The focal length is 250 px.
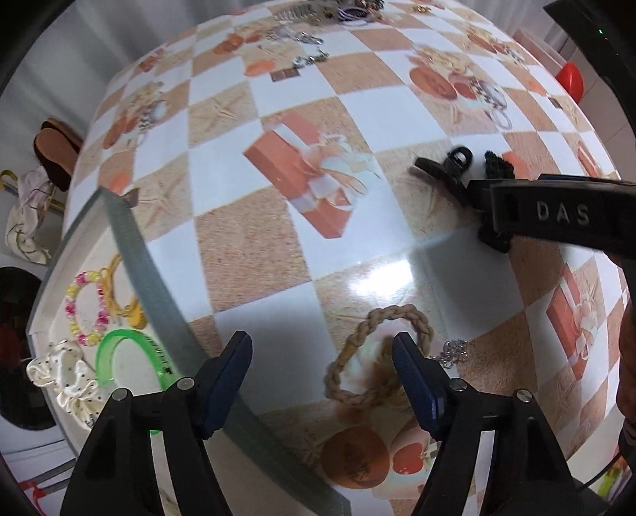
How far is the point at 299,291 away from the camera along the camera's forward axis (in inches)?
5.36

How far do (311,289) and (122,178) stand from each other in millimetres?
209

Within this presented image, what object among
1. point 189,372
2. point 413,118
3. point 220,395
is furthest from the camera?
point 413,118

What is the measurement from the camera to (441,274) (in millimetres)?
132

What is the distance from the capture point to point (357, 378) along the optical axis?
12.6 cm

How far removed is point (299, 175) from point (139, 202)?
13.6cm

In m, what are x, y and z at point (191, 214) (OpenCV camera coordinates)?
(-0.089, -0.039, 0.150)

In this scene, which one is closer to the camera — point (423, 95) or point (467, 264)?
point (467, 264)

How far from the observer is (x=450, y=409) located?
60 mm

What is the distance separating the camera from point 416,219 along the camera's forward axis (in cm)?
13.8

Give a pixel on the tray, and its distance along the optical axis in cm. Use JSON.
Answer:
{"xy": [131, 246], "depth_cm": 12.6}

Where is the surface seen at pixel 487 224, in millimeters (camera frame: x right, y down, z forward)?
(105, -30, 128)

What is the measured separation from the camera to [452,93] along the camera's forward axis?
15.4 cm

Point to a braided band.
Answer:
(378, 357)

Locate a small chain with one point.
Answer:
(453, 351)

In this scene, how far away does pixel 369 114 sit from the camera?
154mm

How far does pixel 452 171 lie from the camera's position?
0.128 m

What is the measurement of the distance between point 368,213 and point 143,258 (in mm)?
151

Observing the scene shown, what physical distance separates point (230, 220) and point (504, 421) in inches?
6.73

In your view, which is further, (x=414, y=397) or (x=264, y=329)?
(x=264, y=329)
